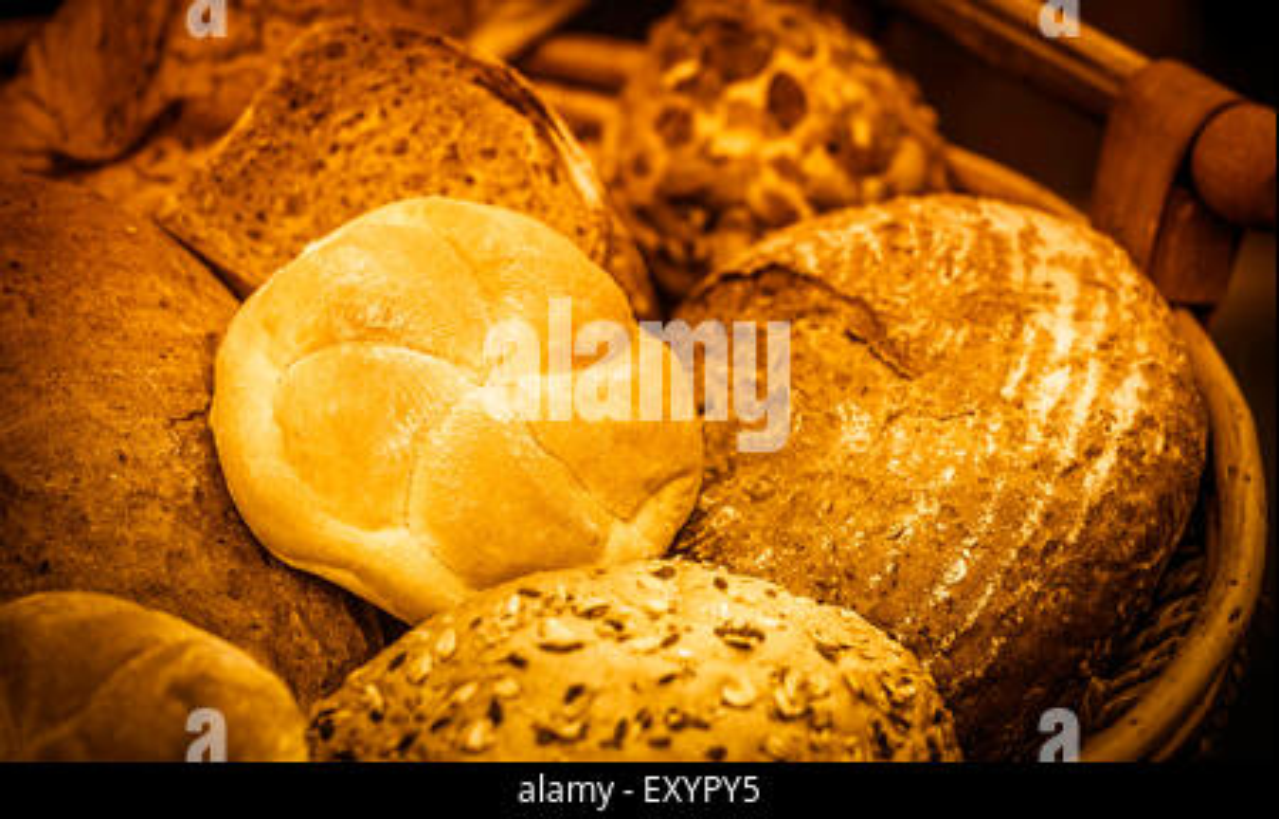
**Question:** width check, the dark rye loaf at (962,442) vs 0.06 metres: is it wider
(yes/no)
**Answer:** Yes.

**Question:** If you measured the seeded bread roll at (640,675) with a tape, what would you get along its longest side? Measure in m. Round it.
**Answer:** 0.11

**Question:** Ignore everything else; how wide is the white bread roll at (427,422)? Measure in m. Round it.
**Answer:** 0.10

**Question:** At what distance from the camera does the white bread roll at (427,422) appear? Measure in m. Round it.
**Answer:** 0.27

